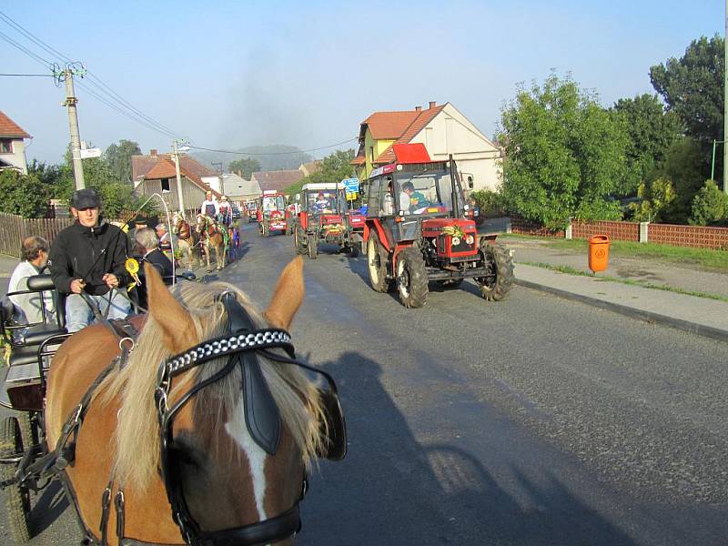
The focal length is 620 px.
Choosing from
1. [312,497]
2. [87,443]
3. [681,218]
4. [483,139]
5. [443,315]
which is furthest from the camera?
[483,139]

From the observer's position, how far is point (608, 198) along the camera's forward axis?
2328 centimetres

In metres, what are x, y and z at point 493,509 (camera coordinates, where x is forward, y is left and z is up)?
(4.07, -0.85, -1.55)

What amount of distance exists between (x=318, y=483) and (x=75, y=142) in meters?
15.3

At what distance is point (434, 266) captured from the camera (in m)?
12.7

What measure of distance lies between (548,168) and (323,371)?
21340 mm

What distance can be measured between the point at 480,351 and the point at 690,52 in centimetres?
5931

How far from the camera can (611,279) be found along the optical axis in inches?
510

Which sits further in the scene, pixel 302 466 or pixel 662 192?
pixel 662 192

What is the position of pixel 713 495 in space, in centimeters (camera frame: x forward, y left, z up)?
(410, -232, -148)

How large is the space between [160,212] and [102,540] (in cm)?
3968

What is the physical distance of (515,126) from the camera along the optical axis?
23297 millimetres

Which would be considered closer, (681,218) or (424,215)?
(424,215)

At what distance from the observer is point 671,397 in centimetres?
607

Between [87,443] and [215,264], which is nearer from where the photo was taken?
[87,443]

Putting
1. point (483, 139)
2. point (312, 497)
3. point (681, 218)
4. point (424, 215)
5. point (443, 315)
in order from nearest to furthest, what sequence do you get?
1. point (312, 497)
2. point (443, 315)
3. point (424, 215)
4. point (681, 218)
5. point (483, 139)

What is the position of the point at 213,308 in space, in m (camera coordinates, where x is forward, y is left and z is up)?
(1.97, 0.48, -0.11)

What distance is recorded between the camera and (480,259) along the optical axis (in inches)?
478

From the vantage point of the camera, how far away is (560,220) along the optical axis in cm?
2273

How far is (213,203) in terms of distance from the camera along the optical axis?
22.7 meters

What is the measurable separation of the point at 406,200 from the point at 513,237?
41.5 feet

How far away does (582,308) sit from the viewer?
428 inches

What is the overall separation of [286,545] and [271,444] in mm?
295
